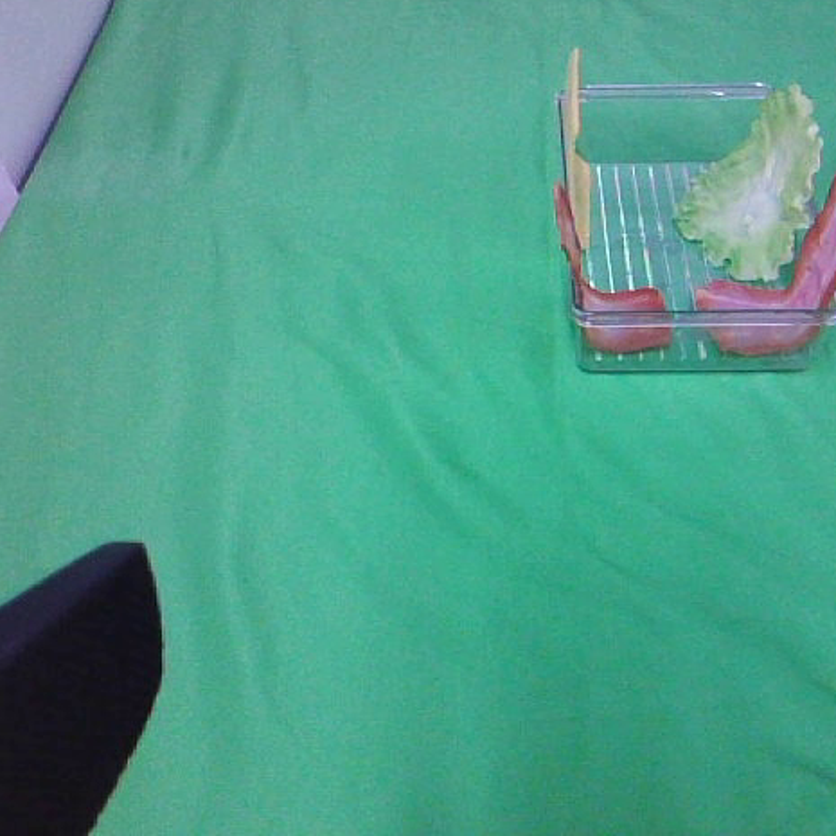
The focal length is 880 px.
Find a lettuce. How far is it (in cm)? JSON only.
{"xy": [743, 207], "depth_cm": 52.4}
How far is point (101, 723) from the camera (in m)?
0.104
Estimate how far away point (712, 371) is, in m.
0.462
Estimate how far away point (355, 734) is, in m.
0.346
